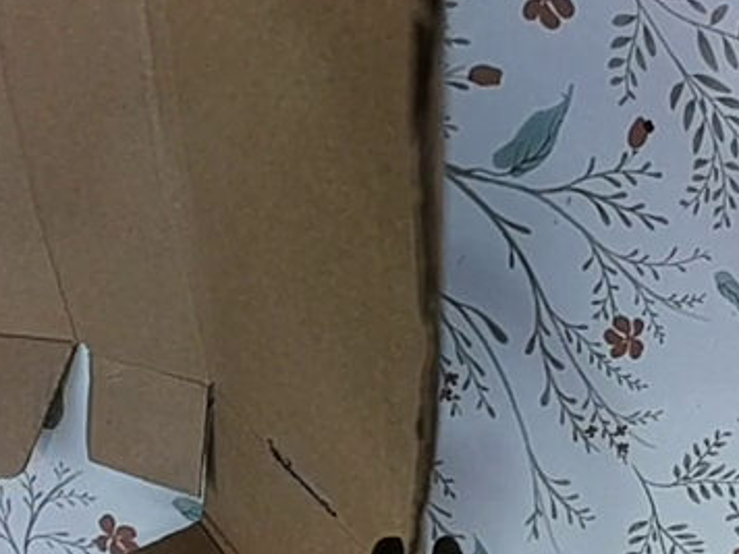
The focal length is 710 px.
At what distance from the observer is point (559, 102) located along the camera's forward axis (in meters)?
0.20

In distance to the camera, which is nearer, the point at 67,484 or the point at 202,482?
the point at 202,482

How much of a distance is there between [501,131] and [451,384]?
7.7 cm

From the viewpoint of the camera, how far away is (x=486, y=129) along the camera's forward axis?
0.654 feet

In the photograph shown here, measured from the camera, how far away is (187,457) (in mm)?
198

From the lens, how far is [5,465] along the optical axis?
0.21 m

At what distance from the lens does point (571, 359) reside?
0.692ft

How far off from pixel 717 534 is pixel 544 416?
0.275 feet

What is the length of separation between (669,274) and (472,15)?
99 millimetres

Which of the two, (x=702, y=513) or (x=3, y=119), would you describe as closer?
(x=3, y=119)

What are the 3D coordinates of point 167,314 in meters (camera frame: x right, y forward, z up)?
(-0.054, 0.183, -0.010)

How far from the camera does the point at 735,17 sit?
0.19m

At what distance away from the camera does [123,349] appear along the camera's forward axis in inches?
7.81

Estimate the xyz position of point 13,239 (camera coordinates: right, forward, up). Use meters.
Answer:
(-0.098, 0.178, 0.008)

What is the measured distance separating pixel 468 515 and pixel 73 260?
0.14 meters

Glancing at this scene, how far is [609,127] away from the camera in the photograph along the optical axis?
198 mm

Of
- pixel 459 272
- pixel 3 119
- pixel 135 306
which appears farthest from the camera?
pixel 459 272

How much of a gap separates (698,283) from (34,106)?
194 mm

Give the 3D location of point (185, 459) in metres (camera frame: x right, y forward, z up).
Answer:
(-0.054, 0.199, -0.054)

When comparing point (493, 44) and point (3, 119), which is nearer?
point (3, 119)

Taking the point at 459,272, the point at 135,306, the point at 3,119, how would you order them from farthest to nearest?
the point at 459,272
the point at 135,306
the point at 3,119

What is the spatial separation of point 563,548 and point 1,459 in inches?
7.39

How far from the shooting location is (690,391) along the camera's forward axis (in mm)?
211
